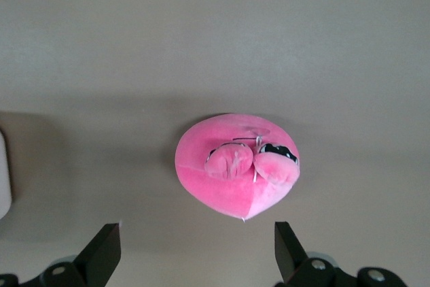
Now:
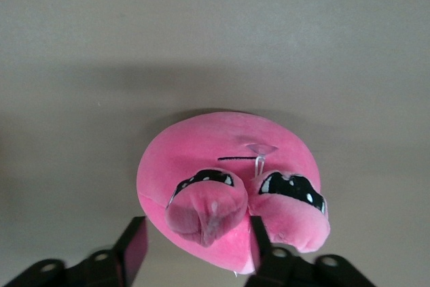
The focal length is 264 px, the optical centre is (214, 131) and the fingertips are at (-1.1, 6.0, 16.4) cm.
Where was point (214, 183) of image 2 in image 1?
[234, 144]
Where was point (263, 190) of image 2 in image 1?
[261, 151]
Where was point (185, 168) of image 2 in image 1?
[212, 144]
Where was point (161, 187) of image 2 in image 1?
[196, 158]
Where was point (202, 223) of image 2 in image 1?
[229, 164]
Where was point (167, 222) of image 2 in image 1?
[208, 168]
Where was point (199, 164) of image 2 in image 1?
[221, 142]
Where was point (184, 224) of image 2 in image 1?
[218, 167]
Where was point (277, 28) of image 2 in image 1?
[268, 58]
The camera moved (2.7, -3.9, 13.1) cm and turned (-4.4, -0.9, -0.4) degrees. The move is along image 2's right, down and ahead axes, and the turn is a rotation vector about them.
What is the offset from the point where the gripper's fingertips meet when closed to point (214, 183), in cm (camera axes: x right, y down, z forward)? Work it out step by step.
Match in image 1: (234, 144)
Lens distortion: small
With the camera's turn undone = (234, 144) rotated by (4.4, 0.9, 0.4) degrees = (238, 124)
Shift in y = 124 - 183 = -59 px
Pixels from centre = 124 - 131 = -7 px
Depth = (focal length · move down - pixels from centre · move ahead) / shift = (264 · (-3.9) - (-7) · 13.1) / (-59) = (-1029.6 - (-91.7)) / (-59) = -937.9 / (-59) = 15.9 cm
Right of the camera = (x - centre x) · depth / focal length = (214 - 214) · 15.9 / 264 = 0.0 cm
Down from the camera = (y - centre y) · depth / focal length = (183 - 131) · 15.9 / 264 = 3.1 cm
From the fingertips = (right, down, depth) - fingertips = (0.0, 3.1, 15.9) - (-1.1, 6.0, 16.4) = (1.1, -2.9, -0.5) cm
Is that point where the fingertips would close? no
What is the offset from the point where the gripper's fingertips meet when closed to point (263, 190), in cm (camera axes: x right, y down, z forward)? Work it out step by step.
Match in image 1: (261, 151)
Lens distortion: small
With the camera's turn undone = (261, 151) rotated by (4.4, 0.9, 0.4) degrees = (265, 131)
Shift in y = 131 - 190 = -59 px
Pixels from centre = 131 - 131 = 0 px
Depth = (focal length · move down - pixels from centre · move ahead) / shift = (264 · (-3.9) - 0 · 13.1) / (-59) = (-1029.6 - 0) / (-59) = -1029.6 / (-59) = 17.5 cm
Right of the camera = (x - centre x) · depth / focal length = (263 - 214) · 17.5 / 264 = 3.2 cm
Down from the camera = (y - centre y) · depth / focal length = (190 - 131) · 17.5 / 264 = 3.9 cm
From the fingertips = (right, down, depth) - fingertips = (3.2, 3.9, 17.5) - (-1.1, 6.0, 16.4) = (4.3, -2.1, 1.1) cm
Is that point where the fingertips would close? no
